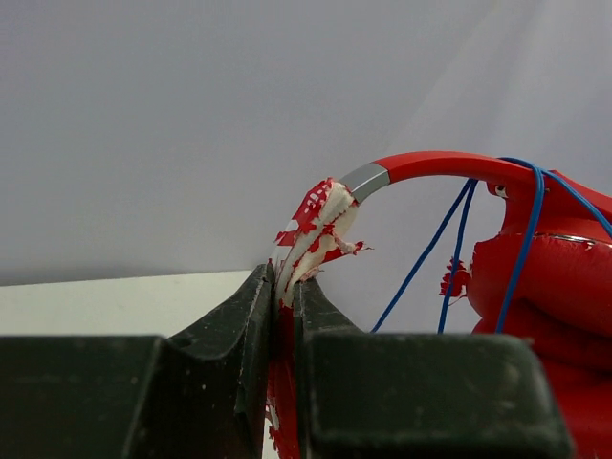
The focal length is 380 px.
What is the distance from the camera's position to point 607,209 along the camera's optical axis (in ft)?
0.491

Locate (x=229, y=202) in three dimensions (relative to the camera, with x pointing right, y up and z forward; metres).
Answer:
(-0.133, 0.060, 0.727)

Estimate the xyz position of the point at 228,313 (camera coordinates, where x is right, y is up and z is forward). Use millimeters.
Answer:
(-18, -20, 96)

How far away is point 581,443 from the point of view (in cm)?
15.4

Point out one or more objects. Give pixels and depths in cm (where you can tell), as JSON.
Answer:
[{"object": "thin blue cord", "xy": [422, 257]}, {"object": "earcups", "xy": [544, 287], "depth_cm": 15.9}]

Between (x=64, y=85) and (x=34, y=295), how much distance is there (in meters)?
0.362

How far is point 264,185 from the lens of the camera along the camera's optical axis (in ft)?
2.435

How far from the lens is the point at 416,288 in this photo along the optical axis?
832 mm

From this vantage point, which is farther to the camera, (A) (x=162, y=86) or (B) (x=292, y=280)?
(A) (x=162, y=86)

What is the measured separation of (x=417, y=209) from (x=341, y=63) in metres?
0.367

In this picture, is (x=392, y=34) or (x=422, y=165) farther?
(x=392, y=34)

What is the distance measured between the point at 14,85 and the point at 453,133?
0.747 meters

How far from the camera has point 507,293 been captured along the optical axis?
0.170 m

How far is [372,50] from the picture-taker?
0.633 m

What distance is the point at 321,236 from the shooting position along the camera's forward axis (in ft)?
0.424

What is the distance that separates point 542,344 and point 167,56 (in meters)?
0.502

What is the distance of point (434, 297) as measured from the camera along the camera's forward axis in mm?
801

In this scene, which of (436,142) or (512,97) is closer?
(512,97)
